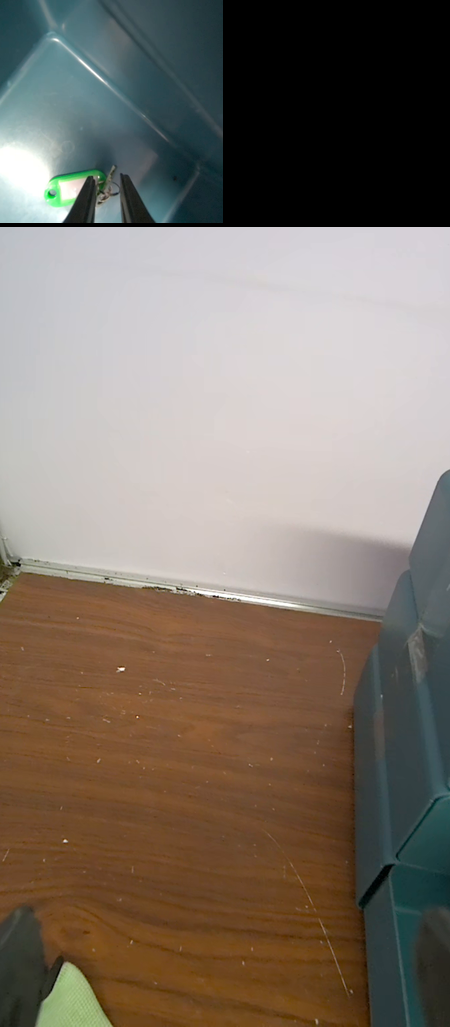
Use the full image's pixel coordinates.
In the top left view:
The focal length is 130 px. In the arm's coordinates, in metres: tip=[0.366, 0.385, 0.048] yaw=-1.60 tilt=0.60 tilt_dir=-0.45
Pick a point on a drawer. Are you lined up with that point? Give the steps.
Drawer: pixel (54, 92)
Going straight down, the gripper lands at: (95, 171)
Offset right in the picture ~ -0.037 m
Offset up in the picture ~ 0.066 m
Picture right, in the arm's axes = (cos(yaw), sin(yaw)) = (cos(-1.60), sin(-1.60)) = (-0.029, -1.000)
Picture up, in the arm's axes = (-sin(yaw), cos(yaw)) = (1.000, -0.029)
Move = offset right * picture right + offset up * picture up = -0.037 * (-0.029, -1.000) + 0.066 * (1.000, -0.029) = (0.067, 0.035) m
Goal = tip + move = (0.366, 0.385) + (0.067, 0.035) = (0.433, 0.420) m
Length of the move = sqrt(0.067**2 + 0.035**2) = 0.076 m
Lined up (within 0.02 m)? 0.076 >= 0.02, so no
